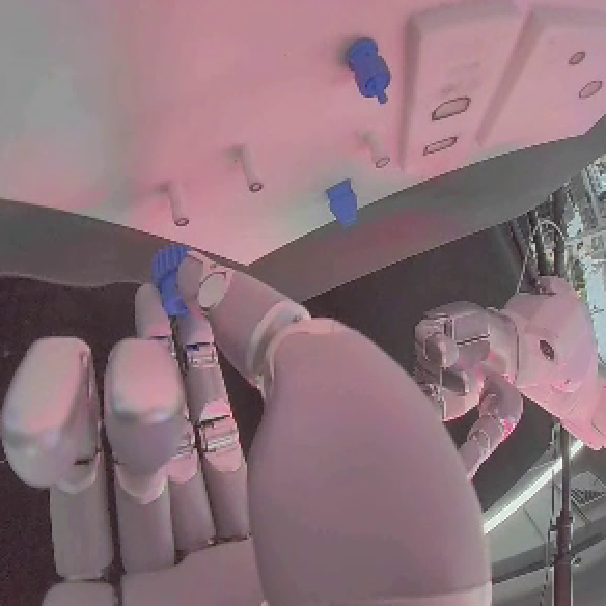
For this image, determine the depth of pixel (125, 202). Measure in mm. Roughly is fine. Return JSON.
Answer: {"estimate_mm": 129}
Judging from the image, how far is pixel (125, 202) from pixel (287, 138)? Measure in mm. Roughly is fine. Return JSON.
Answer: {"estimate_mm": 90}
Give the depth of pixel (287, 138) relative to the camera. Measure in mm. Roughly is fine. Return JSON.
Answer: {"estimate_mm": 144}
camera distance: pixel (63, 260) less than pixel (364, 88)? Return JSON.
Answer: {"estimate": false}
Which is closest to the camera between pixel (389, 100) and pixel (245, 202)? Return JSON.
Answer: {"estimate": "pixel (389, 100)"}
please estimate depth for pixel (314, 194)
Measure in mm. Roughly is fine. Return JSON.
Answer: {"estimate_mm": 217}
Can you estimate how far pixel (63, 260) is from pixel (389, 100)? Measure in mm. Roughly is fine. Return JSON.
Answer: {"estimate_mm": 207}
